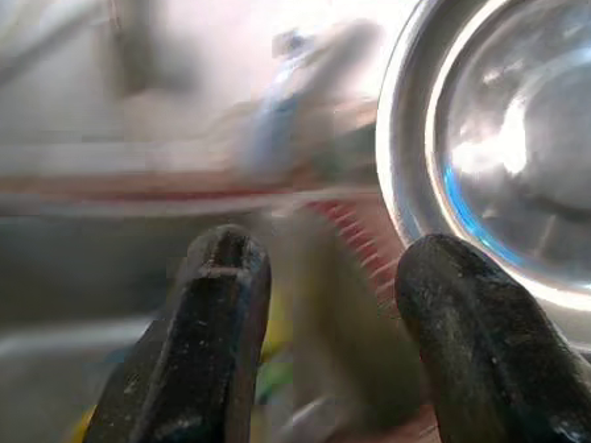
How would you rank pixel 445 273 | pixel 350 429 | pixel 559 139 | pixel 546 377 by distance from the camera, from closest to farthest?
1. pixel 546 377
2. pixel 445 273
3. pixel 559 139
4. pixel 350 429

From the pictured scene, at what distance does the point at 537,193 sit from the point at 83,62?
1.519ft

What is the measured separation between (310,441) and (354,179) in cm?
23.7

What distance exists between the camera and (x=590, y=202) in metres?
0.177

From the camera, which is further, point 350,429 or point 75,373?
point 75,373

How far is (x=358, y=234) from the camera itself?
470 millimetres

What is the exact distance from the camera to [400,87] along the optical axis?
193 millimetres

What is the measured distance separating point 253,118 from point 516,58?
0.360 meters

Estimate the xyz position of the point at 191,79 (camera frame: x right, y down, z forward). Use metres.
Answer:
(-0.107, -0.146, 0.547)

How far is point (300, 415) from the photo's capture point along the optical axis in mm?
476

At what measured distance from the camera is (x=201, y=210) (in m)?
0.512

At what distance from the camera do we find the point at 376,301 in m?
0.410

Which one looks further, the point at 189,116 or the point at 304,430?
the point at 189,116

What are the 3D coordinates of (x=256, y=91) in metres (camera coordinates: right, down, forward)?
(-0.042, -0.139, 0.568)

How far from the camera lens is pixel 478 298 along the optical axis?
74 mm

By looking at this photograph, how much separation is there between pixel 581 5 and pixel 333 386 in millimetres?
389

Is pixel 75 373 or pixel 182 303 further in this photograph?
pixel 75 373

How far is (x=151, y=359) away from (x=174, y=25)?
51.2 centimetres

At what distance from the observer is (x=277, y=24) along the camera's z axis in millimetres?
543

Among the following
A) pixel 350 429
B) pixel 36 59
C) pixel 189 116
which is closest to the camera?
pixel 350 429

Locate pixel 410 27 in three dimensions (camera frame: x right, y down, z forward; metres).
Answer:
(0.040, -0.068, 0.185)

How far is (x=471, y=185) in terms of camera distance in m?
0.192

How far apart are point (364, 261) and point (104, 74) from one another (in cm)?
31.5
